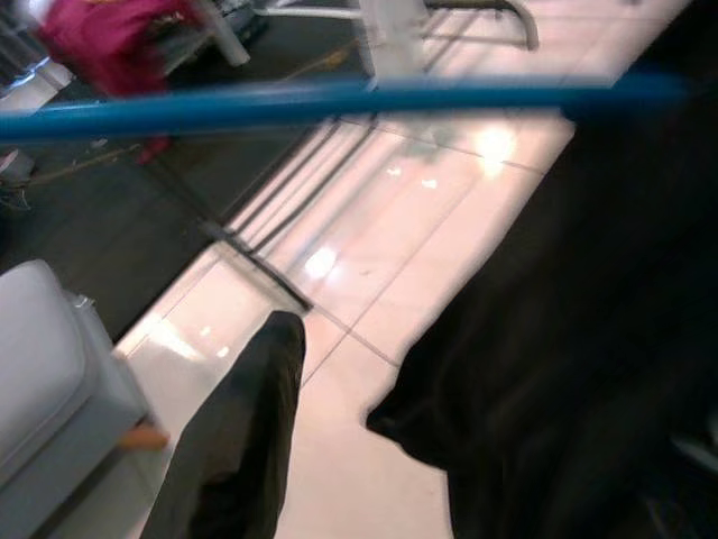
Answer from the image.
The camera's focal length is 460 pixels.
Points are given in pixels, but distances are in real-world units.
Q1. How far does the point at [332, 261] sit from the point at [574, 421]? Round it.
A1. Approximately 1.05m.

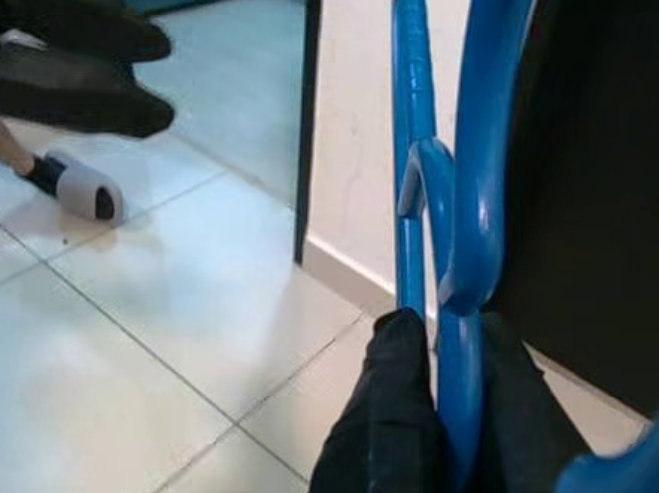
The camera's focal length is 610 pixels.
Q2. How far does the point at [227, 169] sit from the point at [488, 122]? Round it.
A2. Approximately 1.34m.

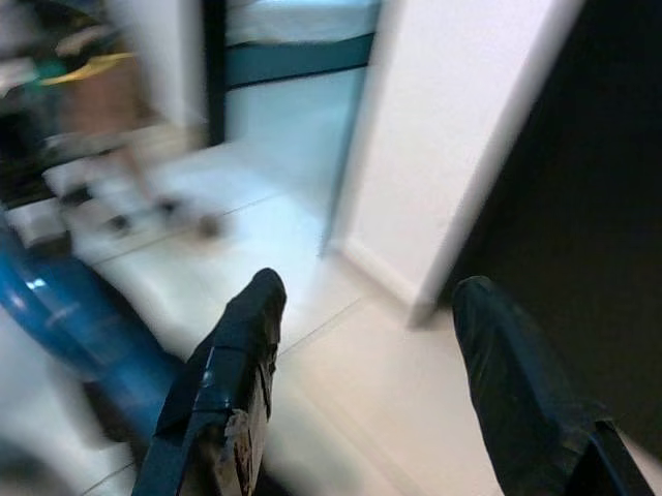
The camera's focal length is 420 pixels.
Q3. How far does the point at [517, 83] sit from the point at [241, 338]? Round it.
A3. Approximately 0.78m.

